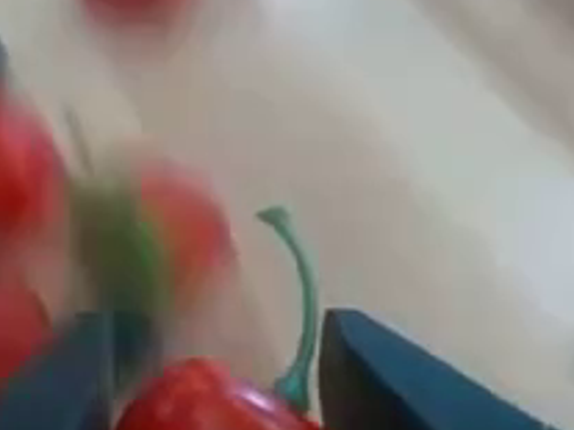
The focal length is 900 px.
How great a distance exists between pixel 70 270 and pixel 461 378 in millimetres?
78

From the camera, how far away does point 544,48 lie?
0.208 metres

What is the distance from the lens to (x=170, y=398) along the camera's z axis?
3.52 inches

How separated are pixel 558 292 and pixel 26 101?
0.105 metres

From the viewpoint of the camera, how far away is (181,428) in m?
0.086

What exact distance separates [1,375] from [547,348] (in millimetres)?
87

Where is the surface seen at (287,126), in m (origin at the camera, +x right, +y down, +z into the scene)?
(-0.001, -0.018, 0.181)

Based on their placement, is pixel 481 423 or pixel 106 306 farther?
pixel 106 306

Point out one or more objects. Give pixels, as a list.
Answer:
- green stem (303, 323)

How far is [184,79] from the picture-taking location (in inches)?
7.33

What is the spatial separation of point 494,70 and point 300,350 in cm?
8.8

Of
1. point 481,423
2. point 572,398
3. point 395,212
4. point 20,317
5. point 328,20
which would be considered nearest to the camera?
point 481,423

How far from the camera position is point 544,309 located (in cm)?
15.9

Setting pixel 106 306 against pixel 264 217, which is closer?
pixel 106 306

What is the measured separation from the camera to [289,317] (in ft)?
0.492

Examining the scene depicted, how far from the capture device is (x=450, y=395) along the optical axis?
0.279ft

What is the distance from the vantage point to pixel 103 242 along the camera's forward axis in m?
0.134

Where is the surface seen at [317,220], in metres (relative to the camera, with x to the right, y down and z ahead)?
(0.005, 0.001, 0.165)
